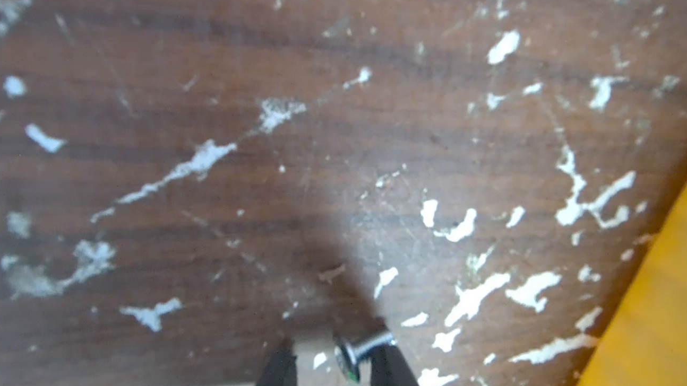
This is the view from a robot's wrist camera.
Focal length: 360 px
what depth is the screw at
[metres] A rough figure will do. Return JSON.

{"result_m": 0.09}

